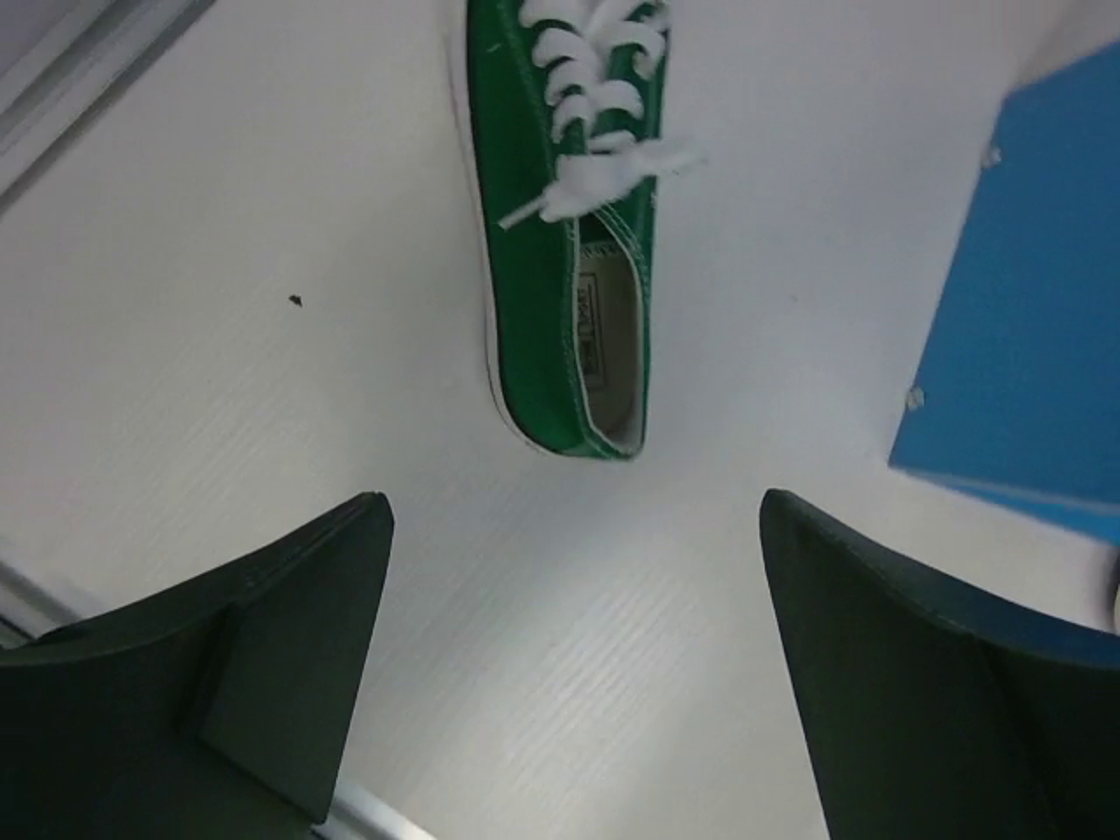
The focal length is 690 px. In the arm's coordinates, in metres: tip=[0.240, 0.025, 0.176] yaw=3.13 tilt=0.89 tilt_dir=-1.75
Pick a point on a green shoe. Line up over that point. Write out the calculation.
Green shoe: at (557, 79)
Spot straight below the gripper: (502, 465)
Gap right in the image: about 0.011 m
Gap up in the image: about 0.137 m
Image right, in the arm's axes = (cos(yaw), sin(yaw)) = (cos(3.13), sin(3.13)) = (-1.000, 0.012)
Image up, in the arm's axes = (-sin(yaw), cos(yaw)) = (-0.012, -1.000)
Move = gap right * image right + gap up * image up = 0.011 * (-1.000, 0.012) + 0.137 * (-0.012, -1.000) = (-0.013, -0.137) m
Target = tip + move = (0.240, 0.025) + (-0.013, -0.137) = (0.227, -0.112) m
Length of the move = sqrt((-0.013)^2 + (-0.137)^2) = 0.138 m
Already lined up (within 0.02 m)? 0.138 >= 0.02, so no
